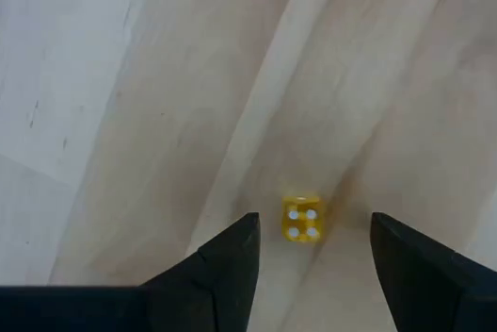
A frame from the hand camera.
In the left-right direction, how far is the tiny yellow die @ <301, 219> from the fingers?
Left: 4 millimetres
